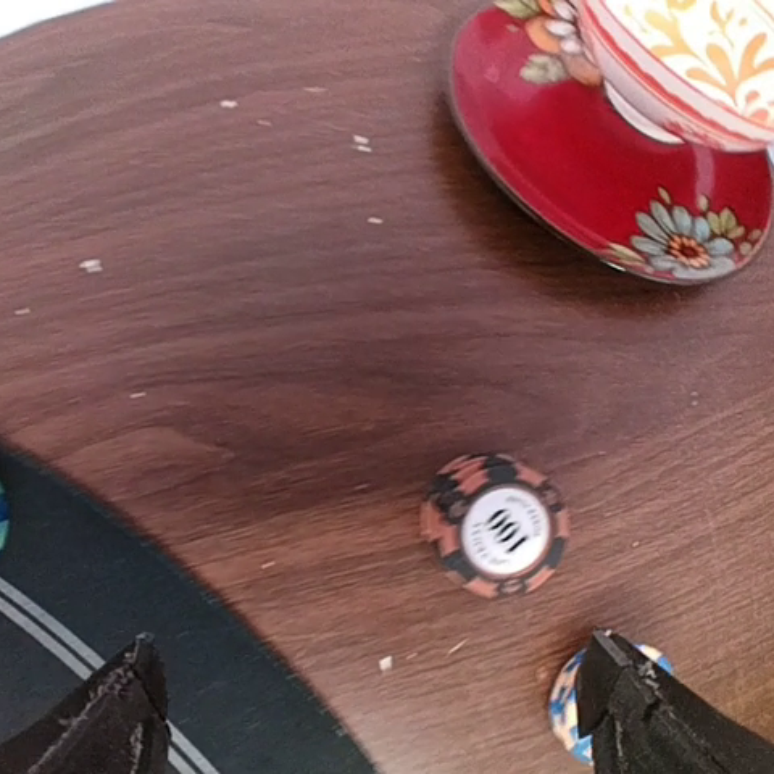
**Question:** Check whether the red floral saucer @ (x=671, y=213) sits less than 100 millimetres away from the jaw tips.
**Answer:** no

